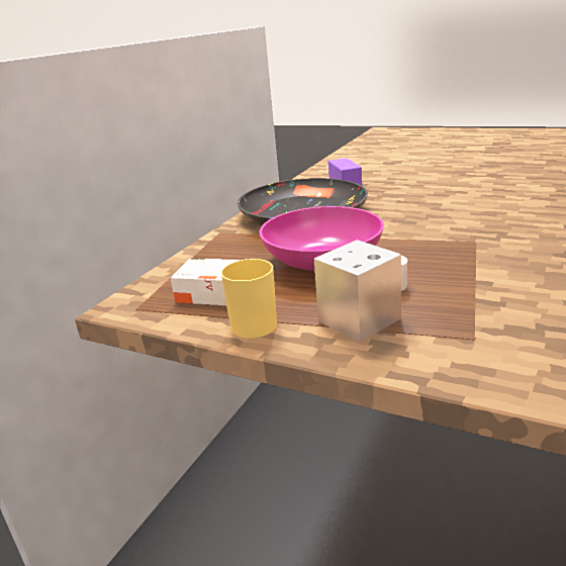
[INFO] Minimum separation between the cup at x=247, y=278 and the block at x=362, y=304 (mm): 41 millimeters
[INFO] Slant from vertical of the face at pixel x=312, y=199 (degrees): 89 degrees
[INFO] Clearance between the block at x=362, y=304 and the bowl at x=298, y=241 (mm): 46 millimeters
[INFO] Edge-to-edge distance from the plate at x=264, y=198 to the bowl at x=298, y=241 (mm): 14 millimeters
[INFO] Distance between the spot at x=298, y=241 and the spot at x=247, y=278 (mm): 188 millimeters
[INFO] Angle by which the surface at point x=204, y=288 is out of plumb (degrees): 0 degrees
